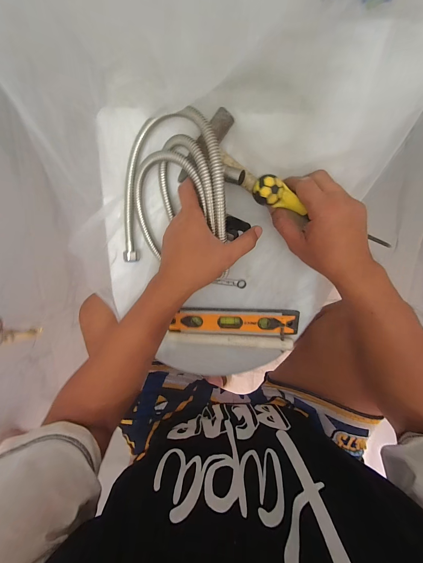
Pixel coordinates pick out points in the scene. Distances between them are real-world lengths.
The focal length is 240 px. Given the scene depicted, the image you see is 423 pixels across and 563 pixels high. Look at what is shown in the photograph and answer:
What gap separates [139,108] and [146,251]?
0.186 metres

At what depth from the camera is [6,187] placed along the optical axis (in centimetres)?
47.1

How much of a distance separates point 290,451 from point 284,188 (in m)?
0.296

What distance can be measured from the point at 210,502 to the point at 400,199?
0.711 meters

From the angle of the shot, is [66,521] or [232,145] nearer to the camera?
[66,521]

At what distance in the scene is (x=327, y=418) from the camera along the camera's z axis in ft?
1.260

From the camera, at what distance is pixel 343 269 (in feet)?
0.941

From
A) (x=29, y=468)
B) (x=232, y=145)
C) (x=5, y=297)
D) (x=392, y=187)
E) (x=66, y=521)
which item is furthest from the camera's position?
(x=392, y=187)

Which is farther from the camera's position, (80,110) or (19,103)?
(80,110)

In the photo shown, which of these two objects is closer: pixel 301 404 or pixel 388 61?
pixel 388 61

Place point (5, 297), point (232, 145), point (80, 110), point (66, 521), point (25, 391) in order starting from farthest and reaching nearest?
1. point (25, 391)
2. point (5, 297)
3. point (232, 145)
4. point (80, 110)
5. point (66, 521)

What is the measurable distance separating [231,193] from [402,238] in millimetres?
499

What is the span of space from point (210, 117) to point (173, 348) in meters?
0.352

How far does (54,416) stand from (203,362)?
223 millimetres

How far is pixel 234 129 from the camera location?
30.5cm

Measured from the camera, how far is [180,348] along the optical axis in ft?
1.369

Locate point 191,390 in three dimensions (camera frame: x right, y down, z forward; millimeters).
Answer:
(-43, 234, 510)

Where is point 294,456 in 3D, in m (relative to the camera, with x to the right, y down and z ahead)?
(0.088, 0.186, 0.252)

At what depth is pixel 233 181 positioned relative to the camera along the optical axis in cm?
29.0

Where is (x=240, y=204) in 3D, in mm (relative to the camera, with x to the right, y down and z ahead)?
(41, -108, 334)

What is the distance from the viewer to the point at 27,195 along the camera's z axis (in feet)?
1.684

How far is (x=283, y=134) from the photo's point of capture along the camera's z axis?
282 mm

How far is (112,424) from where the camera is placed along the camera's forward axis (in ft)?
1.083
